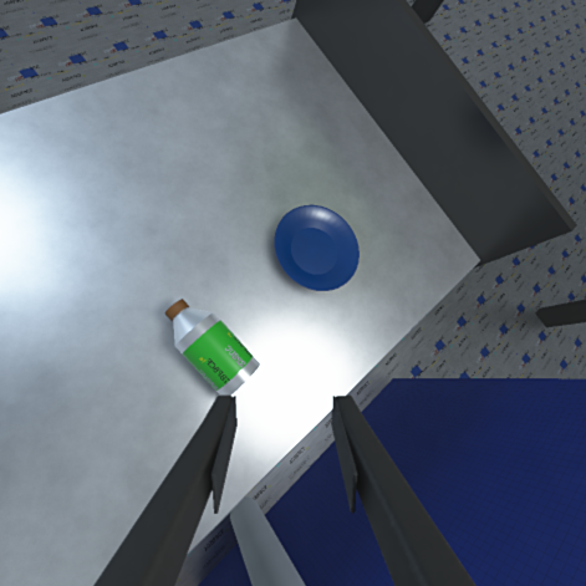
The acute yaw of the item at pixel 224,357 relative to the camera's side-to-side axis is 45°.
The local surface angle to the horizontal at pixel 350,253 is 30°.
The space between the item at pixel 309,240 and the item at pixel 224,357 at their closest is 12.6 cm.
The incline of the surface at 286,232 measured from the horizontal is 30°.
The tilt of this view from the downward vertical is 23°.
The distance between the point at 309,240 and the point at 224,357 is 25.1 cm.
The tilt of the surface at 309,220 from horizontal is 29°.
